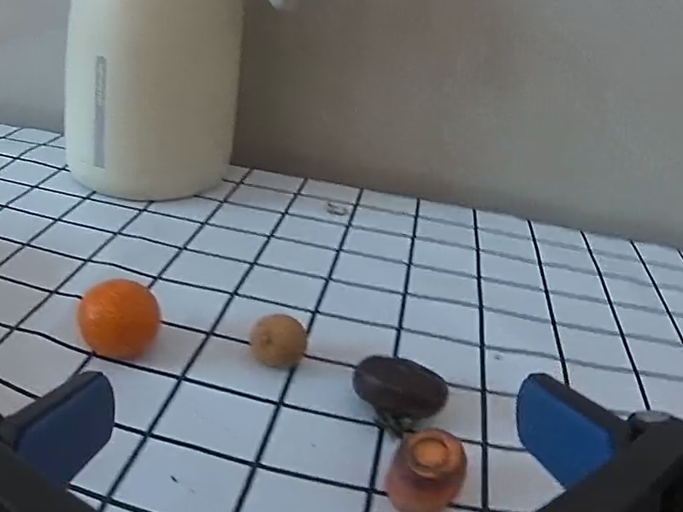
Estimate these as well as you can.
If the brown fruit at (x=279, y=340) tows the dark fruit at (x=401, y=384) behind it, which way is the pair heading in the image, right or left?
left

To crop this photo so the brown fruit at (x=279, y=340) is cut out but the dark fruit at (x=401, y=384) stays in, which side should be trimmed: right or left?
left

